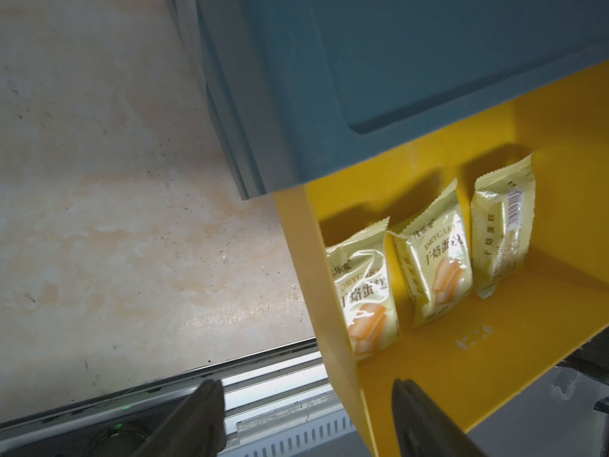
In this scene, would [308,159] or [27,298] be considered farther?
[27,298]

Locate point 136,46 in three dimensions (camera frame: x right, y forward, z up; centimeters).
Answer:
(-15.3, 23.6, 15.4)

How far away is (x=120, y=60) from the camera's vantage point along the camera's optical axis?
0.764 ft

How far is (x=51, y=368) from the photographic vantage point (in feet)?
0.77

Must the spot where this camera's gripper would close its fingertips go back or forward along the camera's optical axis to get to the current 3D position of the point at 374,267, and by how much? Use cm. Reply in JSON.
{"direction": "forward", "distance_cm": 5.5}

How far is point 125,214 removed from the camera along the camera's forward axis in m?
0.24

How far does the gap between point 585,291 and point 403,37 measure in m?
0.20

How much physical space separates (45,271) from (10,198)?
0.06 meters

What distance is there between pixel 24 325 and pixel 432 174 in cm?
36.3

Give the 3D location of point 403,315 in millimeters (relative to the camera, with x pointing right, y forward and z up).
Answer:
(69, 176, -57)

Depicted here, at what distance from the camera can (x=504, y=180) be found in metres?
0.17

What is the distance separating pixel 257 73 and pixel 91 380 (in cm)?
32.1

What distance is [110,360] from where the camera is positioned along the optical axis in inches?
9.81

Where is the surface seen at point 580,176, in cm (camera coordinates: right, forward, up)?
(17.0, 16.2, 3.0)

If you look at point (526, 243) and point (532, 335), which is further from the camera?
point (526, 243)

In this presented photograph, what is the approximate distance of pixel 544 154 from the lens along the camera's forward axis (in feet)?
0.58

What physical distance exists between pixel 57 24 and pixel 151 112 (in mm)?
87

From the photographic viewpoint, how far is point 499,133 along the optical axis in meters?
0.18

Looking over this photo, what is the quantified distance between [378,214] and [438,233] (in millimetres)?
39

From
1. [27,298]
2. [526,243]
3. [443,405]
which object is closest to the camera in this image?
[443,405]

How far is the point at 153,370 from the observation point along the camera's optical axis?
263mm

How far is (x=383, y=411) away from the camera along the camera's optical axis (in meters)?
0.13

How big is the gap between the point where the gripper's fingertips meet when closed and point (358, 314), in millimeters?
66

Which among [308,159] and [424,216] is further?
[424,216]

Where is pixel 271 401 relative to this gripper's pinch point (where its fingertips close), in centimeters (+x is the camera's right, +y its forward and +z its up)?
(-3.9, 21.5, -14.7)

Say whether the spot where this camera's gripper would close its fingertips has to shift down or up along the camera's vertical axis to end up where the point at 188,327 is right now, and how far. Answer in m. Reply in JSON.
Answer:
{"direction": "down", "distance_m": 0.047}

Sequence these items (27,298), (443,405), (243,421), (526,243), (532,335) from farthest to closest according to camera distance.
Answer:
(243,421) → (27,298) → (526,243) → (532,335) → (443,405)
